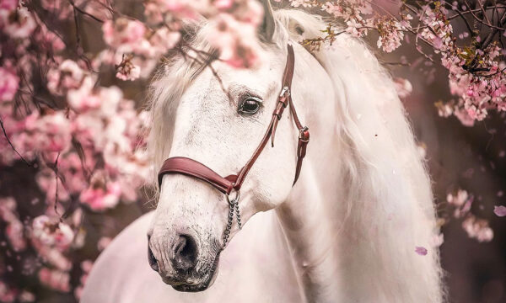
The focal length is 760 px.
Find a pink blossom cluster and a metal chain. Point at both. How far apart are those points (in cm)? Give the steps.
Pink blossom cluster: pixel (469, 217), depth ~ 177.8 cm
Metal chain: pixel (231, 219), depth ~ 139.6 cm
Difference in the image plane ~ 54.6 cm
Depth difference = 177.8 - 139.6 = 38.2 cm
Distance = sqrt(difference in the image plane**2 + depth difference**2) = sqrt(54.6**2 + 38.2**2) = 66.6 cm
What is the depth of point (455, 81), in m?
1.78
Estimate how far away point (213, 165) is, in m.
1.38
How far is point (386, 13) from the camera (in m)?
1.73
